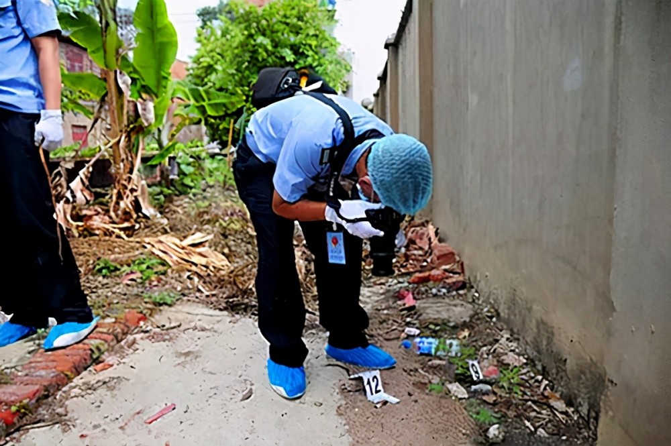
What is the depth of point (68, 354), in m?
2.570
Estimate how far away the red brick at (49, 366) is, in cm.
245.7
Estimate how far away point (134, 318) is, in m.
3.117
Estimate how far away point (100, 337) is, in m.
2.793
